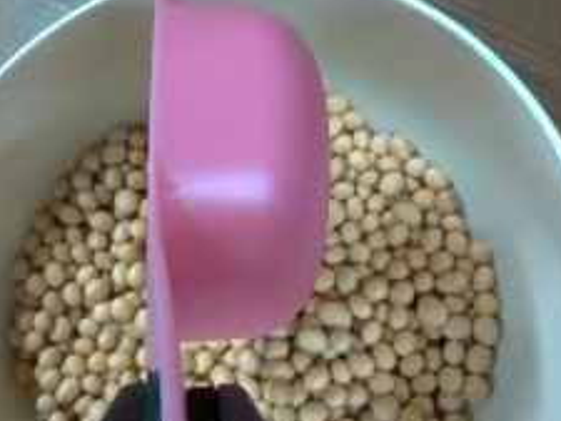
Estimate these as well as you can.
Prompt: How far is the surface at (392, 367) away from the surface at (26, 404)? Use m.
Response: about 0.101m

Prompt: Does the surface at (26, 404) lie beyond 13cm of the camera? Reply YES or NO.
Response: YES

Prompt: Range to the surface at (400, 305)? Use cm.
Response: about 22.6cm

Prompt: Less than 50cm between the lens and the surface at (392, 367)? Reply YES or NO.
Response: YES

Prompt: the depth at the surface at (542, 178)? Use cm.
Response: about 18.6cm

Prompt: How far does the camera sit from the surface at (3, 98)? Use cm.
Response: about 21.1cm

